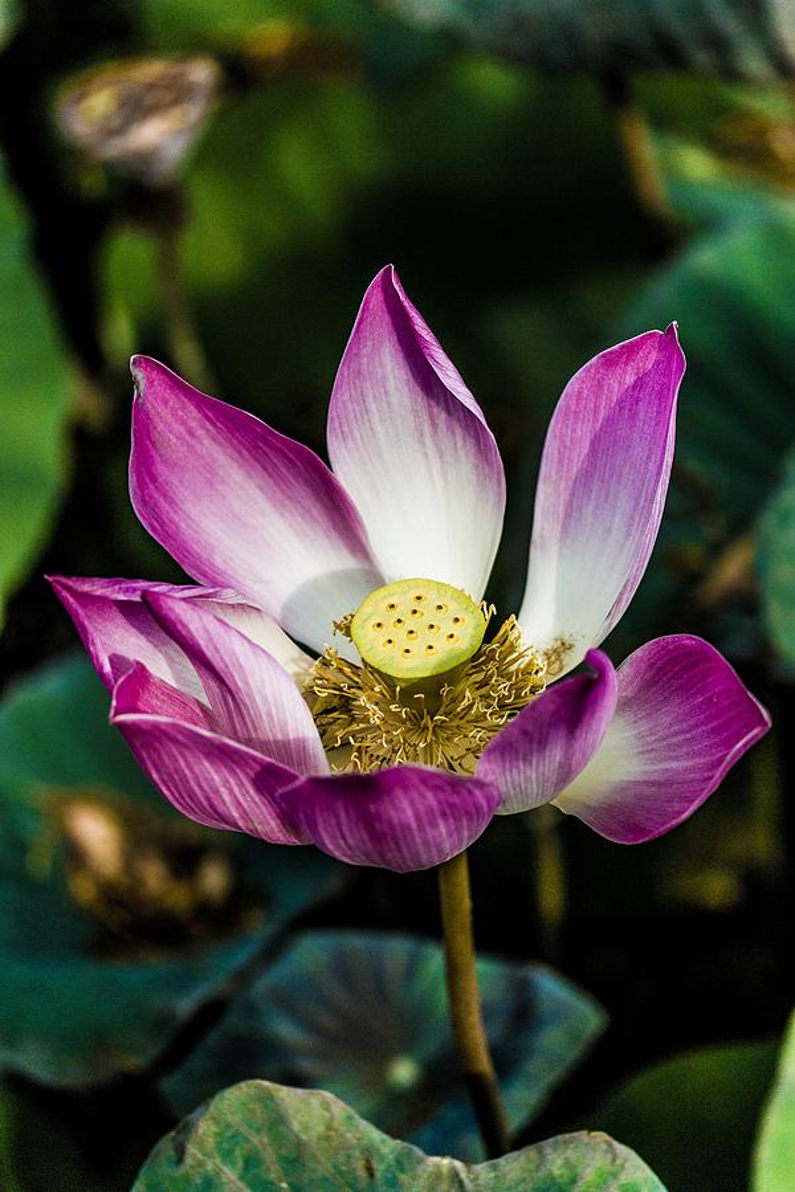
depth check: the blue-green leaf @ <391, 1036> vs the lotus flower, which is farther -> The blue-green leaf.
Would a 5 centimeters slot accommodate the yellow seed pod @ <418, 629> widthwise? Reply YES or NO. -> YES.
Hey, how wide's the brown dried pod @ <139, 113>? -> Roughly 7.2 centimeters.
